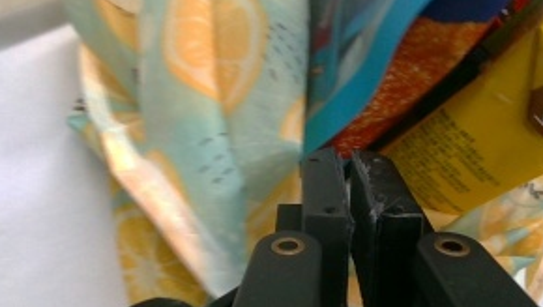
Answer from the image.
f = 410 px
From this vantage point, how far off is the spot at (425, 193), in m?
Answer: The depth is 0.153 metres.
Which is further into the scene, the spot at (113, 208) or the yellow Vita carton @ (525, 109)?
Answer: The spot at (113, 208).
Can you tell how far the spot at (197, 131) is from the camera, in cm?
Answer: Looks like 11.4 centimetres.
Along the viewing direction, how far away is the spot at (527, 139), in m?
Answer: About 0.120 metres from the camera.
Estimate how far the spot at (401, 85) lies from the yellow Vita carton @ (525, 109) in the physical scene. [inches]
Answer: Estimated: 1.5 inches.
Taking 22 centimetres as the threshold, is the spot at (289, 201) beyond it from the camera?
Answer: no
